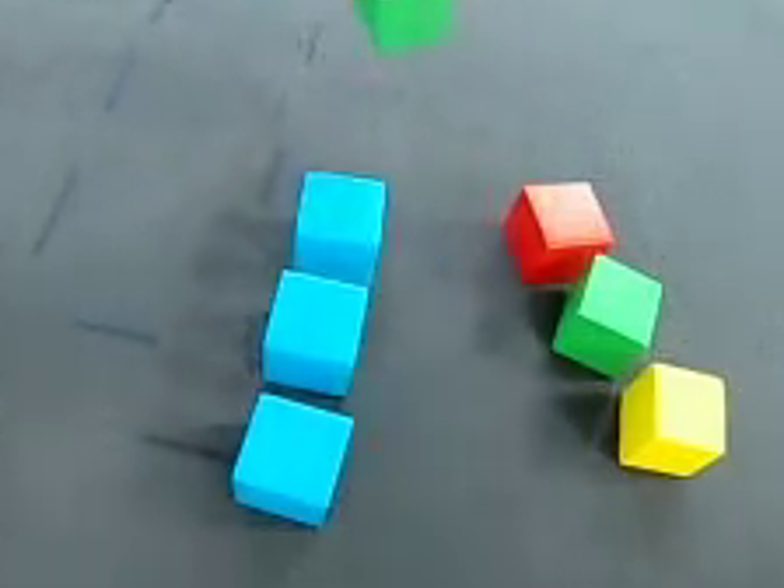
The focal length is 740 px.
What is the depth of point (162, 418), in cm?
25.5
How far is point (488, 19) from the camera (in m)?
0.361
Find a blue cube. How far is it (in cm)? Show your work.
Location: (292, 446)
Edge pixels: (275, 512), (305, 408)
Span in pixels = √((305 − 275)² + (512 − 408)²) = 108 px
Real span ≈ 3.3 cm
Distance from the camera = focal length × real span ÷ span in pixels = 740 × 3.3 ÷ 108 = 22.6 cm
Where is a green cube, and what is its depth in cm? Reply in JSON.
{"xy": [603, 334], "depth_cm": 25.5}
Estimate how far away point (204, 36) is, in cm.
33.6
